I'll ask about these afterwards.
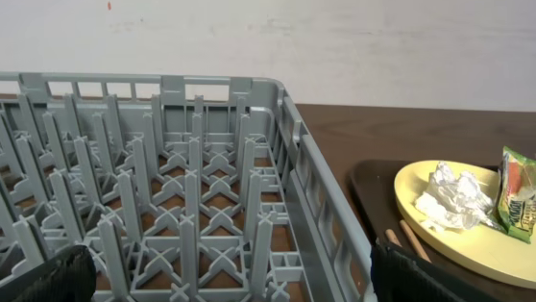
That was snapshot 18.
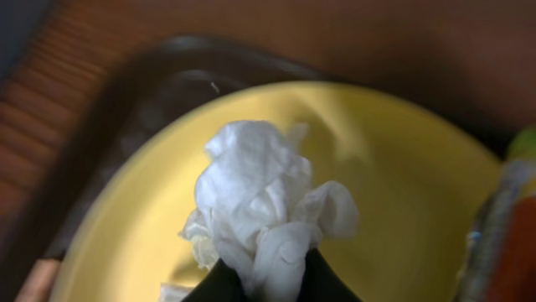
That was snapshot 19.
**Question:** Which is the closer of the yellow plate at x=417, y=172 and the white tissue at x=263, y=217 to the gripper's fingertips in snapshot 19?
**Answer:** The white tissue.

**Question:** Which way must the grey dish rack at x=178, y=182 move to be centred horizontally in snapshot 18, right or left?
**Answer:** Right.

